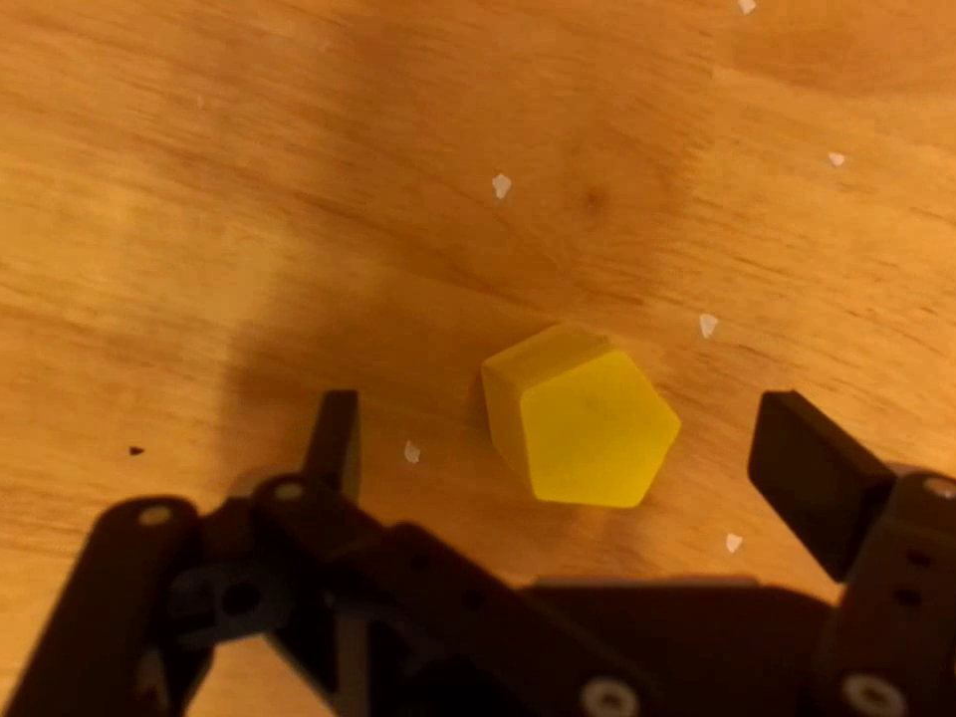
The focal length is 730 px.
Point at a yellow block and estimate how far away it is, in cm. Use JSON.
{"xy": [585, 424], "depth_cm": 18.0}
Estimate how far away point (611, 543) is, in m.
0.229
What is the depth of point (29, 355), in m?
0.197
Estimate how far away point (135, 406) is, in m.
0.203
